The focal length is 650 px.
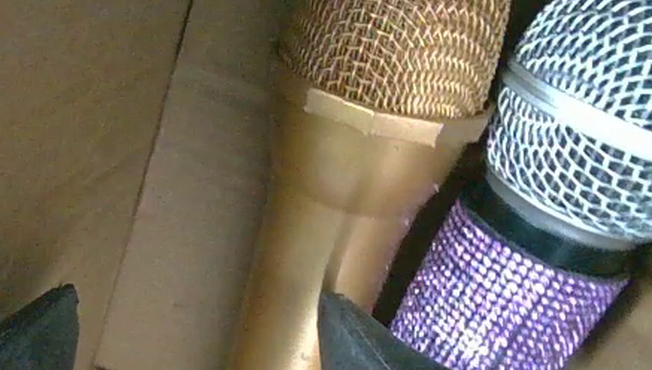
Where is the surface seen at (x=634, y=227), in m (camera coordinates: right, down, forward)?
(0.064, 0.009, 0.147)

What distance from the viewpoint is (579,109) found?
0.142m

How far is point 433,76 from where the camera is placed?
142 mm

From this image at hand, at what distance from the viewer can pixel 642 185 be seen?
141mm

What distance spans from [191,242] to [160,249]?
0.035ft

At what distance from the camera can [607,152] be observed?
14.1cm

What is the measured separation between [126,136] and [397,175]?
0.226ft

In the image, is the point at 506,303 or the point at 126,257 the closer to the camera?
the point at 506,303

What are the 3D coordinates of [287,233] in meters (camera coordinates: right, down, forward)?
(-0.010, 0.012, 0.157)

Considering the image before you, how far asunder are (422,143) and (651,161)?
0.142 ft

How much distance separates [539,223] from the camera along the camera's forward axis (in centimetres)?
15.2

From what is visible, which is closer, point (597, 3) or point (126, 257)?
point (597, 3)

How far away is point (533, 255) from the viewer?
153mm

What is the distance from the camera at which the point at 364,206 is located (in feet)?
0.493

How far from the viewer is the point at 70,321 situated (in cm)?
13.2

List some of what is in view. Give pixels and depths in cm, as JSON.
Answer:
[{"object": "gold microphone", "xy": [352, 164], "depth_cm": 14.6}, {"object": "purple glitter microphone", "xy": [531, 300], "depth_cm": 15.4}]

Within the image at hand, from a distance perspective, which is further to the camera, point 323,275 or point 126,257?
point 126,257
